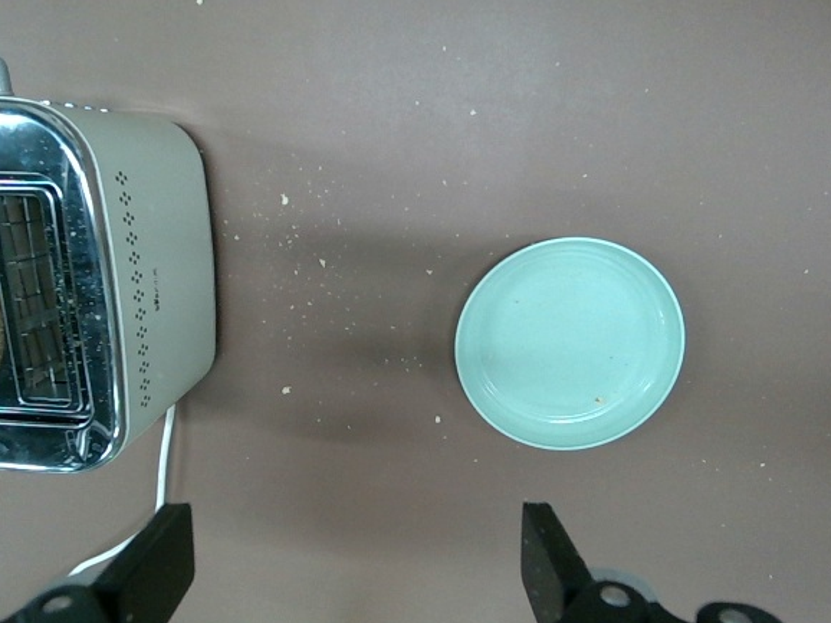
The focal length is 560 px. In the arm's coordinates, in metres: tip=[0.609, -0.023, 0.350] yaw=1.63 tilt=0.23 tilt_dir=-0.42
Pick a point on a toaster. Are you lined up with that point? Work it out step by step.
Toaster: at (144, 256)
Spot straight below the gripper: (423, 260)
Error right in the picture ≈ -0.186 m
Error up in the picture ≈ 0.031 m
Picture right, in the arm's axes = (cos(yaw), sin(yaw)) = (cos(1.63), sin(1.63)) = (-0.059, 0.998)
Picture up, in the arm's axes = (-sin(yaw), cos(yaw)) = (-0.998, -0.059)
Move = error right · picture right + error up · picture up = -0.186 · (-0.059, 0.998) + 0.031 · (-0.998, -0.059) = (-0.020, -0.187) m
Goal = tip + move = (0.609, -0.023) + (-0.020, -0.187) = (0.589, -0.210) m
Length of the move = √((-0.020)² + (-0.187)²) = 0.188 m
Lined up (within 0.02 m)? 0.188 ≥ 0.02, so no
